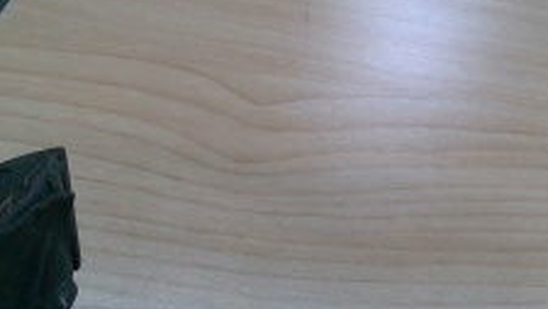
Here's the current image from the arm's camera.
Measured from the camera, the spot at pixel column 276, row 205 is 147 mm away.
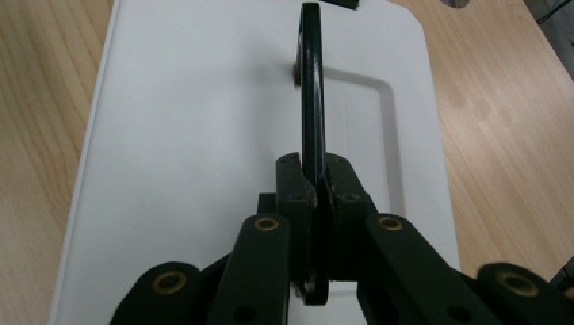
Measured from the camera, the spot at pixel column 68, row 67 is 159 mm away.
